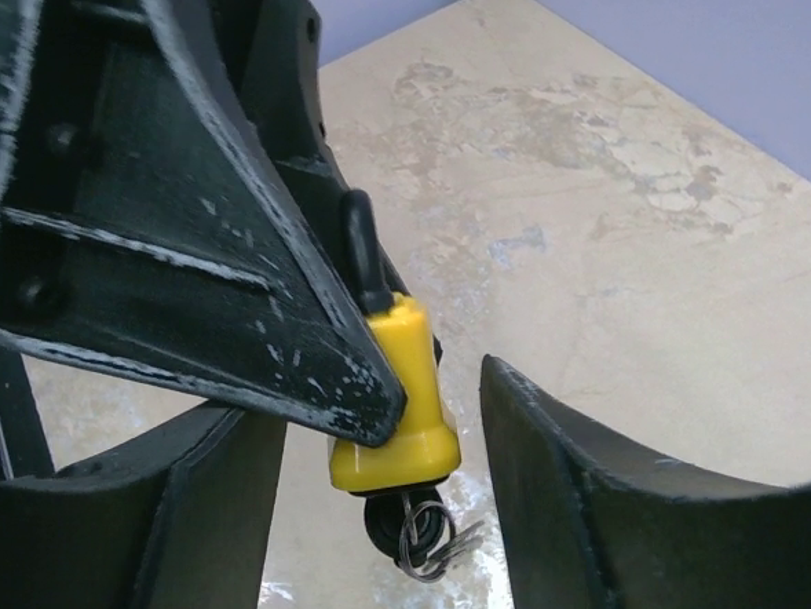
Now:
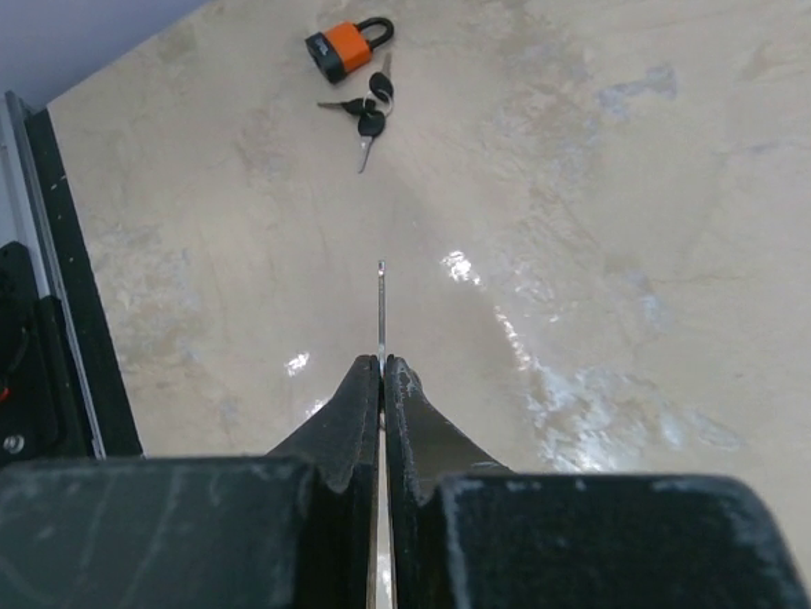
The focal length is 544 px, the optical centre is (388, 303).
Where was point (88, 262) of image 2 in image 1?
[30, 389]
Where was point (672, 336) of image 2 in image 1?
hidden
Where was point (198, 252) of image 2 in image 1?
hidden
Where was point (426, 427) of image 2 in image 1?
on the gripper
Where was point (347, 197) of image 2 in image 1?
hidden
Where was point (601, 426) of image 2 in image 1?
hidden
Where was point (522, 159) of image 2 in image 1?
[432, 297]
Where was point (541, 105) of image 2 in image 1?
[445, 254]
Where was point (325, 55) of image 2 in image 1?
hidden
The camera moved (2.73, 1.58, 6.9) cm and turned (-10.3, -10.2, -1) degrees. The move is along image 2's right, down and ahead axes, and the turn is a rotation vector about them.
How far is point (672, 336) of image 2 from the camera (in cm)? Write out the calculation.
Match in image 1: hidden, so can't triangulate
Depth ≈ 32.3 cm
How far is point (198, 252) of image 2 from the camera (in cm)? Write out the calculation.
Match in image 1: hidden, so can't triangulate
Depth ≈ 43.4 cm
